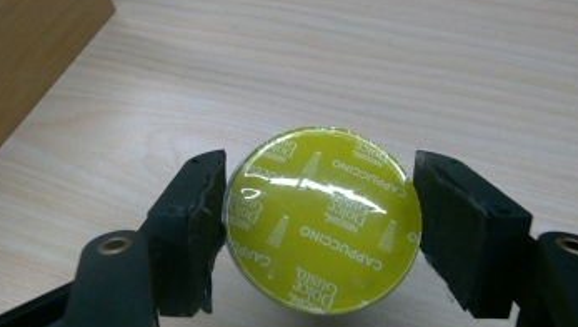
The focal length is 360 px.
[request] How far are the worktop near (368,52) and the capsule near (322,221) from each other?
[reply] 6.0 inches.
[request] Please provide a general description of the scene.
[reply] A dark gripper is positioned around a round, yellow-green coffee capsule with white printed lettering on its shiny lid. Beneath it is a pale surface with a wood-grain pattern, and a browner wooden object is partly visible in the upper left corner.
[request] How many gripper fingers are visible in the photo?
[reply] Two
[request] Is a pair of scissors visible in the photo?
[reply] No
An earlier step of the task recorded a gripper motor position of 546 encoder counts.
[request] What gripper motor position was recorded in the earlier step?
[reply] The recorded gripper motor position was 546 encoder counts.
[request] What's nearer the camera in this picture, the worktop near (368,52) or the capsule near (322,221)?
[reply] The capsule.
